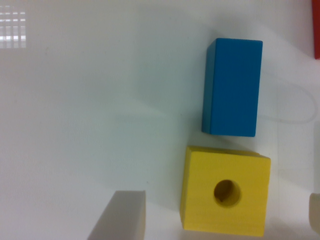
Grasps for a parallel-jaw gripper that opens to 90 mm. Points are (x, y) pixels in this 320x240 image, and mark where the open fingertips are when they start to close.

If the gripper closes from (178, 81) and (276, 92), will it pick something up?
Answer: Yes

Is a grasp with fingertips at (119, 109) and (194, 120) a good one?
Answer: No

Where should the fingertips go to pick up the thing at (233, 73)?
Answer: [[189, 88], [265, 91]]

